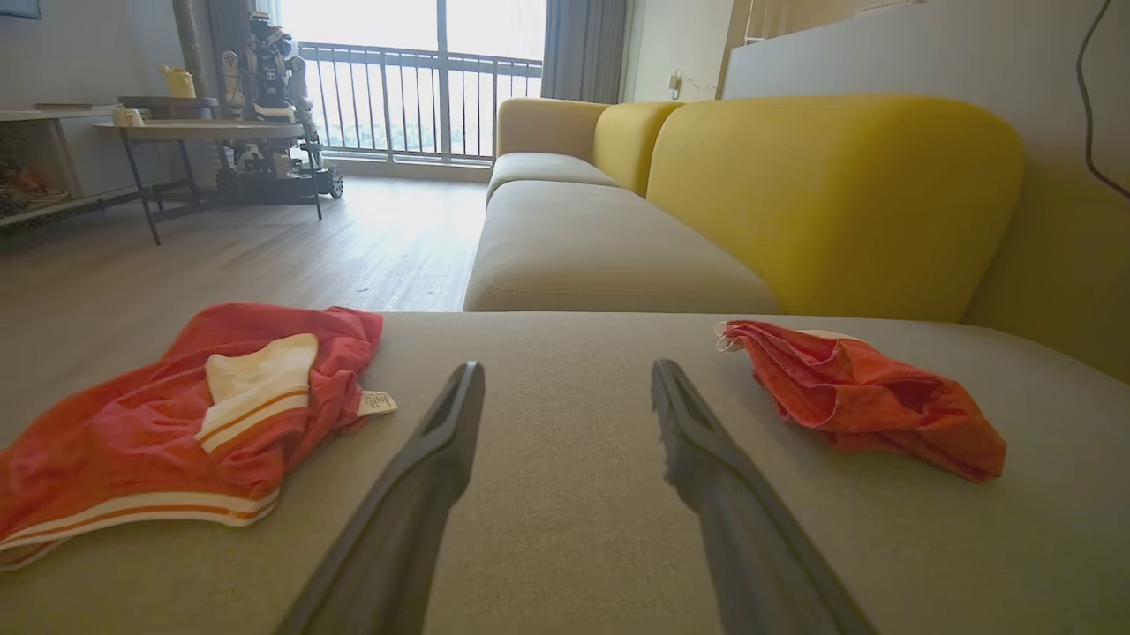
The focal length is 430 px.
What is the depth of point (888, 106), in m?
0.664
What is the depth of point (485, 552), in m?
0.237
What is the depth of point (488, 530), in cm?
24.8
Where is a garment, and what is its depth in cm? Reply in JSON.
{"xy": [143, 451], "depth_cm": 24.6}
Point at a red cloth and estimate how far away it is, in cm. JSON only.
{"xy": [880, 407], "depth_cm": 28.1}
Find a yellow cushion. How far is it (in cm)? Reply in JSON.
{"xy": [853, 188], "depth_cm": 68.9}
